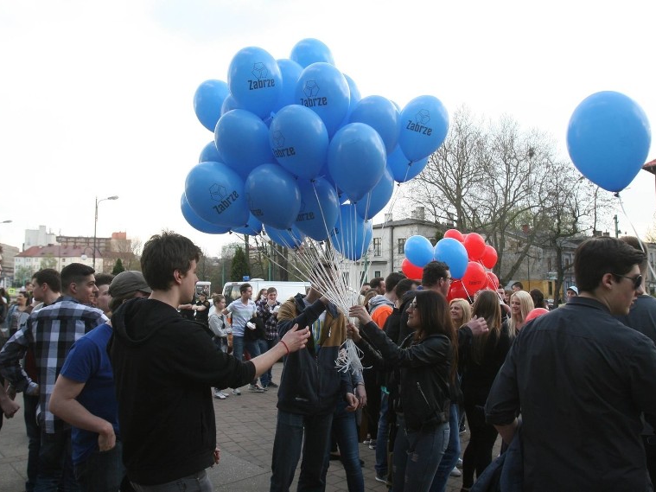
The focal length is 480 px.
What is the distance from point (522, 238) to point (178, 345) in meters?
39.9

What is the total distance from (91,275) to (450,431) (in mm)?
3064

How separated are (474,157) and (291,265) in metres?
30.7

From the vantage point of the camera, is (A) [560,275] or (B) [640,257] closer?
(B) [640,257]

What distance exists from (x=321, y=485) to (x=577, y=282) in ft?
8.09

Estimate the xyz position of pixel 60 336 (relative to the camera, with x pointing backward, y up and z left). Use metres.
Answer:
(-3.31, -0.63, 1.85)

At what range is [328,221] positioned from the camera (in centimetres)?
473

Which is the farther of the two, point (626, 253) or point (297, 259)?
point (297, 259)

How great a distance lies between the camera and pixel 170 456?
1950 millimetres

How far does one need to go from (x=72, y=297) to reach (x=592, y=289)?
331cm

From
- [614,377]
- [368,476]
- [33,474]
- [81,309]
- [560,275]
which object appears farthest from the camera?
[560,275]

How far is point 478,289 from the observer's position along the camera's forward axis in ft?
28.6

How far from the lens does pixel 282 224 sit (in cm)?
451

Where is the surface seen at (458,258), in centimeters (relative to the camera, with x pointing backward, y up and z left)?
(-804, -20, -219)

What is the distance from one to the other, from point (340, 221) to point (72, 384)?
3.05m

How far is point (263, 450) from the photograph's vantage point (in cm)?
558

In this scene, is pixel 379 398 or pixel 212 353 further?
pixel 379 398

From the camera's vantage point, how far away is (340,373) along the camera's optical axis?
380cm

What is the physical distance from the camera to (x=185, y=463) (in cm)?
197

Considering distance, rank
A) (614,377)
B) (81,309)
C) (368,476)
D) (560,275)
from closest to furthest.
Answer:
(614,377) → (81,309) → (368,476) → (560,275)

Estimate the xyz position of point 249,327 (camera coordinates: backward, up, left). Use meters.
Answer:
(-9.60, -1.62, 1.57)

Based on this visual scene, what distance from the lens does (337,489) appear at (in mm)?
4399

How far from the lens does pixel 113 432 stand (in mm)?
2519
